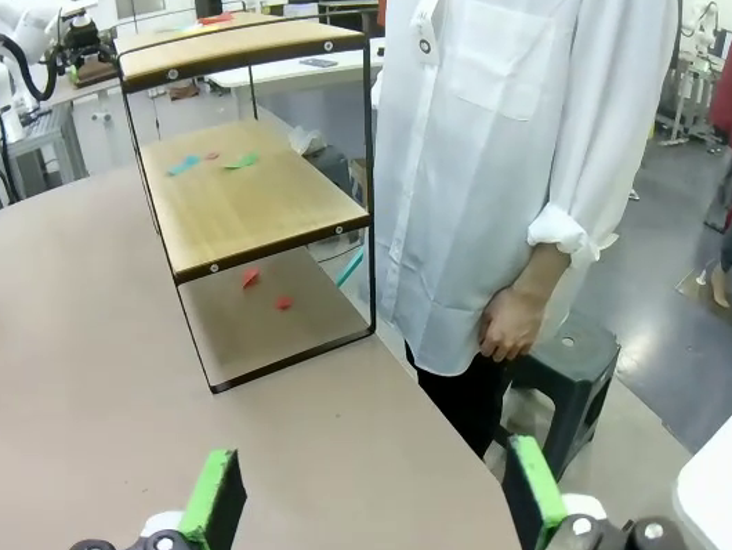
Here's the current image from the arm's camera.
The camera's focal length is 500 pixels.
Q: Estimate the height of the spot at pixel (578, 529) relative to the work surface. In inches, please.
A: 12.4
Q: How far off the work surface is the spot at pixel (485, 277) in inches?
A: 0.8
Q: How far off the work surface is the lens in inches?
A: 16.1
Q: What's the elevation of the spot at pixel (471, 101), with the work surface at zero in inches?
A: 9.5
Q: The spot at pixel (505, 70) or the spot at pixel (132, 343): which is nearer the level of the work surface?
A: spot at pixel (132, 343)
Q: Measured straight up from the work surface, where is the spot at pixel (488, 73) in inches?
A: 10.9
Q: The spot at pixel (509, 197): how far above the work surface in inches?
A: 5.3
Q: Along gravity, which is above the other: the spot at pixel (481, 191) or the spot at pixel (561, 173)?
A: spot at pixel (561, 173)
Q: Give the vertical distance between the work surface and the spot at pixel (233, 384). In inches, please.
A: 0.0
